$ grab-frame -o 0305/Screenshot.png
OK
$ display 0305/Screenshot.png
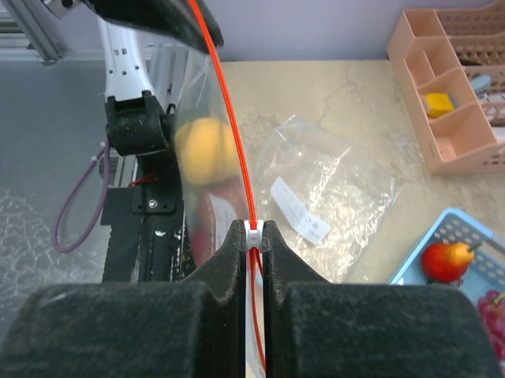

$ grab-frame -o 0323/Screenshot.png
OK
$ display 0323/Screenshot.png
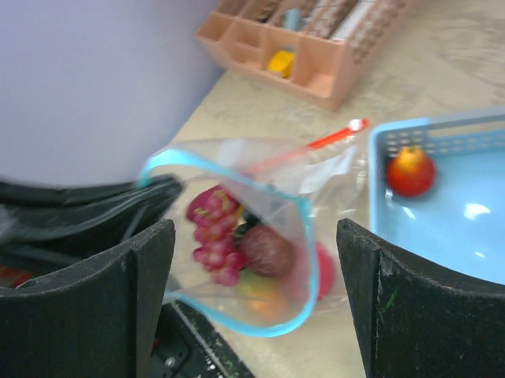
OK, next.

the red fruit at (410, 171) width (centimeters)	6.0
